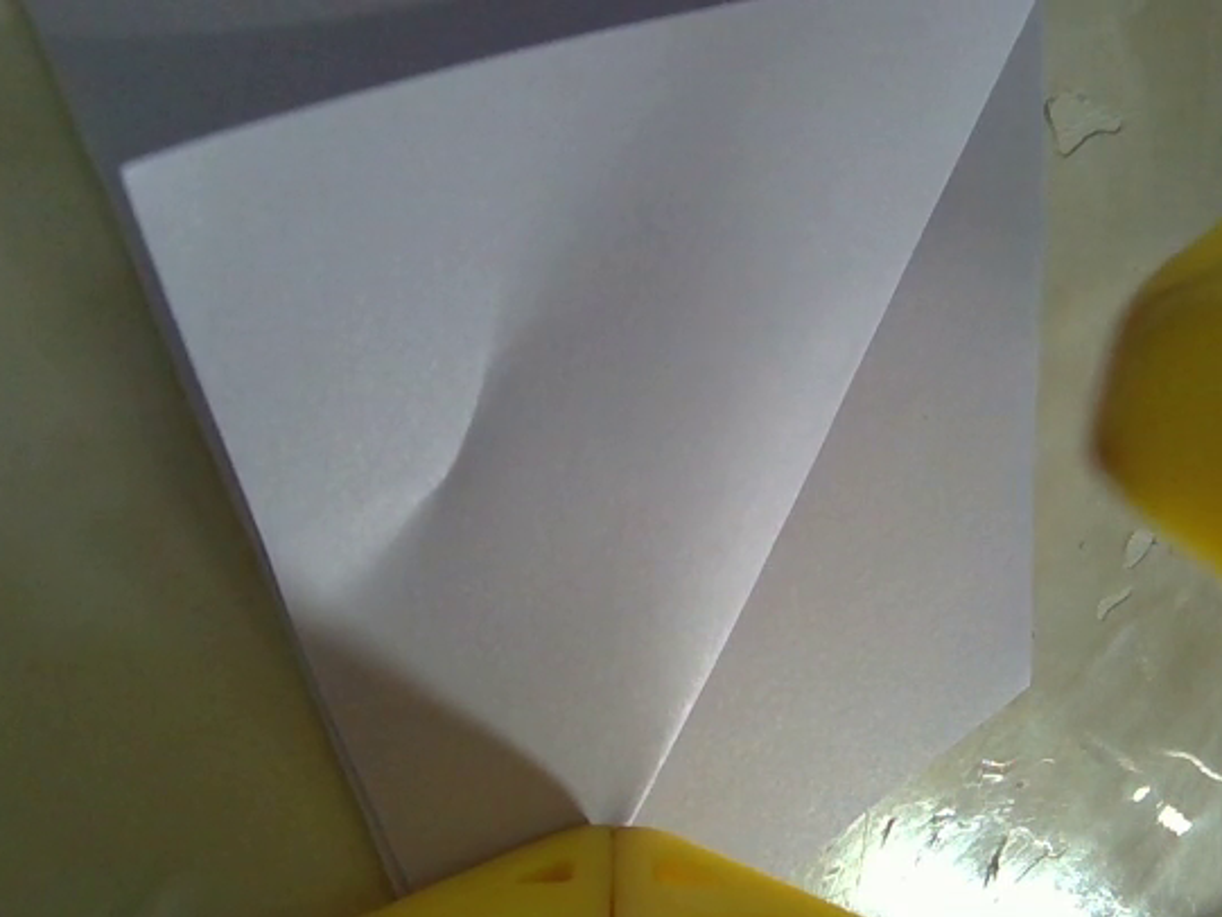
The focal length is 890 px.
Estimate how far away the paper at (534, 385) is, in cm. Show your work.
Real size ≈ 7.0 cm
Opposite edges: (534, 48), (534, 834)
Apparent size = 834 − 48 = 786 px
Distance = focal length × real size / apparent size = 890 × 7.0 / 786 = 7.9 cm
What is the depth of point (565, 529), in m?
0.080
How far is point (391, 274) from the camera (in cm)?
6.5
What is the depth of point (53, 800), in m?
0.062
